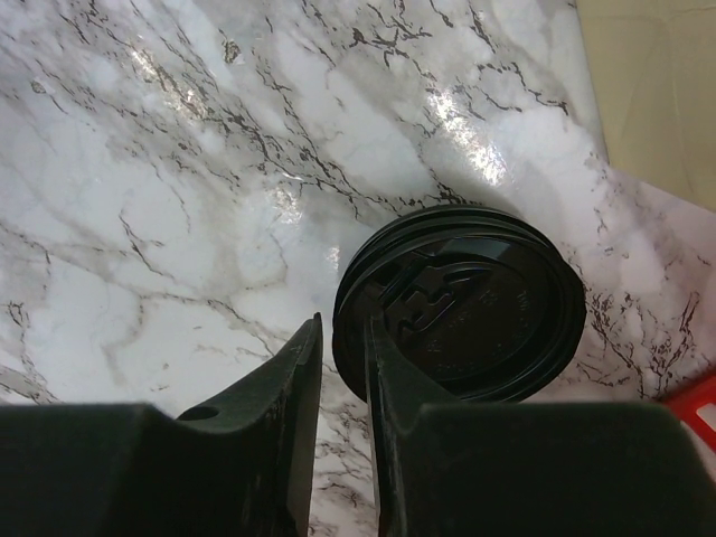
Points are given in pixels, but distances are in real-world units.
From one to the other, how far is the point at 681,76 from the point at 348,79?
3.80 inches

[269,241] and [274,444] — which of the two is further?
[269,241]

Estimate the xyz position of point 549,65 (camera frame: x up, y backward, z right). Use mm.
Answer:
(71, -150, 65)

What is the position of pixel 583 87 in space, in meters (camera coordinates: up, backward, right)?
(0.064, -0.153, 0.078)

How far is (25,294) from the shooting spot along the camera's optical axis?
191 millimetres

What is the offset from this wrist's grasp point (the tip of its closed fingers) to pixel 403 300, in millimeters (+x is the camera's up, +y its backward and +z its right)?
(8, -17, 22)

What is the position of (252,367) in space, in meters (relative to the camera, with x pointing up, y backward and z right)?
(-0.046, -0.210, -0.052)

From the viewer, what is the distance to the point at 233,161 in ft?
0.54

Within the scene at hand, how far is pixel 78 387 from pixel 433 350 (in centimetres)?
17.5

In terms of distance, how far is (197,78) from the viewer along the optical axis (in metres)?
0.15

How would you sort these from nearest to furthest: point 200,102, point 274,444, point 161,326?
point 274,444 < point 200,102 < point 161,326

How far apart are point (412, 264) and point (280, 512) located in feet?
0.32

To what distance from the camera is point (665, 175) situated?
0.13 metres

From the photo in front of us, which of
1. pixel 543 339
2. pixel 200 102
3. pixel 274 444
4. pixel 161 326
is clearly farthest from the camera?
pixel 161 326

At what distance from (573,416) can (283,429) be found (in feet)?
0.22

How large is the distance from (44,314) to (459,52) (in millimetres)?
205

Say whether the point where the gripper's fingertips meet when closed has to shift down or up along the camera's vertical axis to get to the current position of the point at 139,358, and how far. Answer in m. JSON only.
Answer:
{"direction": "down", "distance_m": 0.022}

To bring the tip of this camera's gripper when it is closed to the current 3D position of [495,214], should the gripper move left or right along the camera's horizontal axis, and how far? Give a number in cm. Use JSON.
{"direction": "right", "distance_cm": 5.5}

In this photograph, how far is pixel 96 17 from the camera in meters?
0.14

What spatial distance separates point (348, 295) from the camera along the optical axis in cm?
16.2

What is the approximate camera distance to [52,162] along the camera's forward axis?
164 mm

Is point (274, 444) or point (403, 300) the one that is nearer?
point (274, 444)

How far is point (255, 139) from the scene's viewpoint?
0.528ft

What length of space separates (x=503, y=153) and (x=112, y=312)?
17.9 cm

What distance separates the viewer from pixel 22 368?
8.25 inches

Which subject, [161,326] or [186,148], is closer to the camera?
[186,148]

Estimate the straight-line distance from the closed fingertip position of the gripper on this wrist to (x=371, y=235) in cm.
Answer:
4.2
